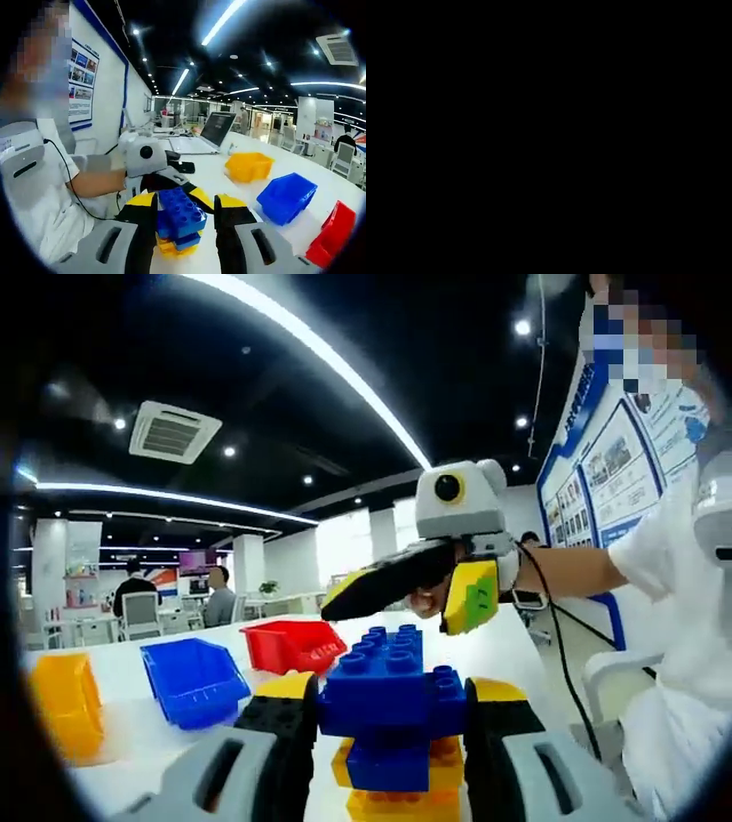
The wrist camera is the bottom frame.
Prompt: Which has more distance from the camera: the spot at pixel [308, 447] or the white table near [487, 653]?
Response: spot at pixel [308, 447]

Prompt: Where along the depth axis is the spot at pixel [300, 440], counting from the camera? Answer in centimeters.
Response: 276.1

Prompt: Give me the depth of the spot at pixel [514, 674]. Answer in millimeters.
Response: 266

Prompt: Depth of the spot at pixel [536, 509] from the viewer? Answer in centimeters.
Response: 415.8

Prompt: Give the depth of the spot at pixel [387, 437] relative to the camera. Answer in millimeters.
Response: 3052

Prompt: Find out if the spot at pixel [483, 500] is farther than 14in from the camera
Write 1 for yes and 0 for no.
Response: 0

